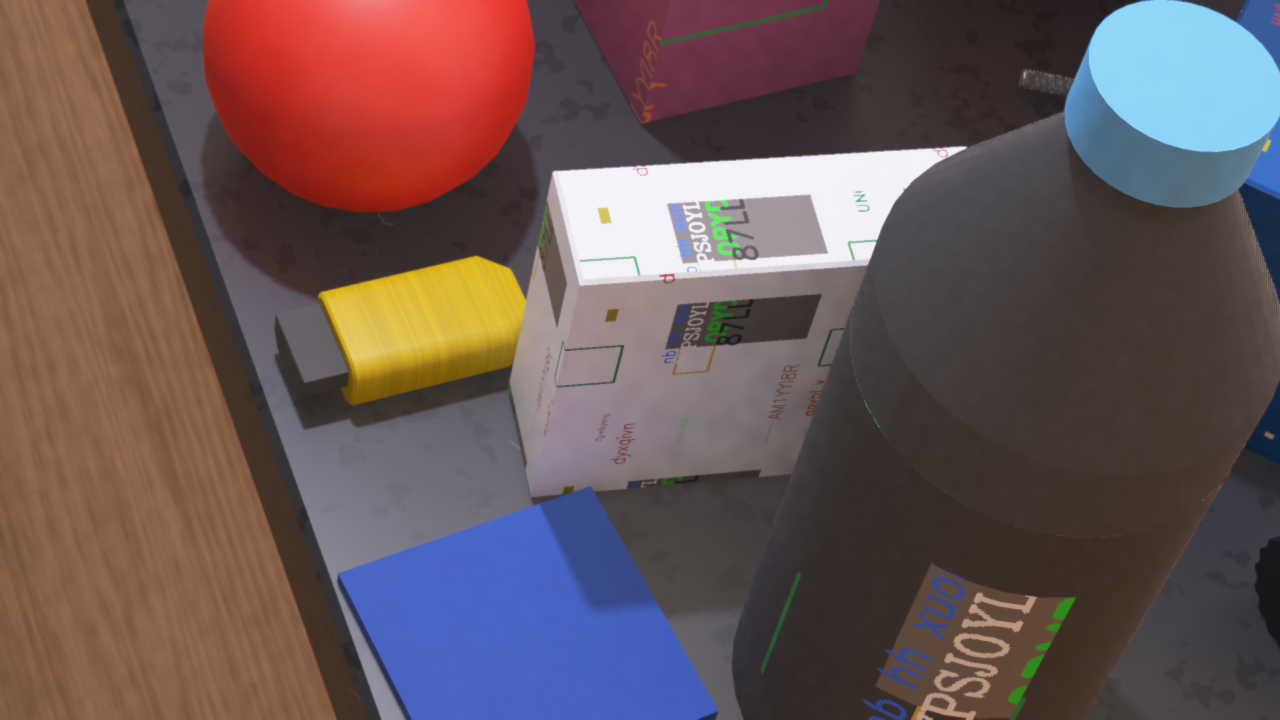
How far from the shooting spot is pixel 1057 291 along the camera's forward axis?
43.0 cm

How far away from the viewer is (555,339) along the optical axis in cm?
53.9

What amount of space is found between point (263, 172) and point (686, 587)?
127 millimetres

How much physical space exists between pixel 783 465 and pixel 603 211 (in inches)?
3.33

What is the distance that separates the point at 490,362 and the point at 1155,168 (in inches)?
8.10

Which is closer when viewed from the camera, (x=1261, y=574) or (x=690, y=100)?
(x=1261, y=574)

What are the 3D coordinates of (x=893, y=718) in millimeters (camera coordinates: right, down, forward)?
(46, 65, 508)

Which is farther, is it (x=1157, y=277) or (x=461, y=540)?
(x=461, y=540)

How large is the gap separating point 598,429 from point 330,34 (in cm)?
9.6

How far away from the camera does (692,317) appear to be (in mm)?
531

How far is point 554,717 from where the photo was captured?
1.774ft

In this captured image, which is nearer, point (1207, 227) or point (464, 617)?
point (1207, 227)

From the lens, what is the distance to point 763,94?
0.648 m

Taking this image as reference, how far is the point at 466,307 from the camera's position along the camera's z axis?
582 millimetres

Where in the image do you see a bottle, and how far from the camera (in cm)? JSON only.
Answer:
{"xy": [1030, 398], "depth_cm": 43.6}

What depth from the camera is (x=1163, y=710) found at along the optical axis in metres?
0.567

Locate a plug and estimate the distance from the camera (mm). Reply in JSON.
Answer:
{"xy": [403, 331], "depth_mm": 576}

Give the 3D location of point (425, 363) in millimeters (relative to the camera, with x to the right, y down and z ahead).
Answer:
(-44, 1, 575)

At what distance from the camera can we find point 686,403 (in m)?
0.556
